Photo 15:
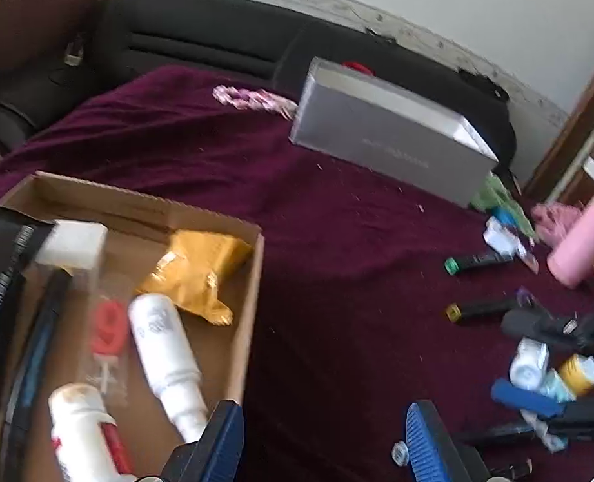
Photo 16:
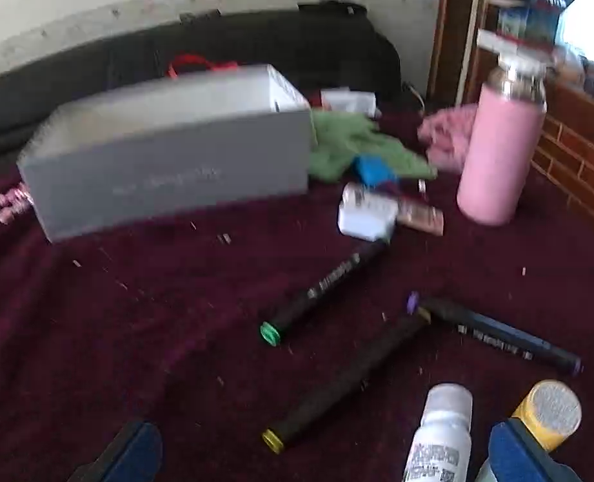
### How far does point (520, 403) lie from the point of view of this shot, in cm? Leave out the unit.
22.2

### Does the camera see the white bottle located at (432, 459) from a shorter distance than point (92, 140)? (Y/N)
Y

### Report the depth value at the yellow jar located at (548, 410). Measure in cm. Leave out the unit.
18.4

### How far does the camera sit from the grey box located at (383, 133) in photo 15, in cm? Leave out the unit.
51.7

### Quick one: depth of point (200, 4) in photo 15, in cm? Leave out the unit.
133.3

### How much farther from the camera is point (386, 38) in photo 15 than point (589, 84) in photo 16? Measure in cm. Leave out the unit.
70.8

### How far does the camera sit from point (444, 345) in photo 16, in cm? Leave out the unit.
26.3

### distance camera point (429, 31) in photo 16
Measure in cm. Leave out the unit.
156.3

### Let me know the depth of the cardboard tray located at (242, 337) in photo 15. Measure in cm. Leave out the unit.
22.3

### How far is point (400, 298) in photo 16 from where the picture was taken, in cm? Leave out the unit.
30.1

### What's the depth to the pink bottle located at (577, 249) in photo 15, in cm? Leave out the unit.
49.8

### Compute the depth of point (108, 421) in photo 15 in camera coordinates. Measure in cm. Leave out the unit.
15.6

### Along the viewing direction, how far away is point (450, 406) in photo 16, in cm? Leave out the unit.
19.5

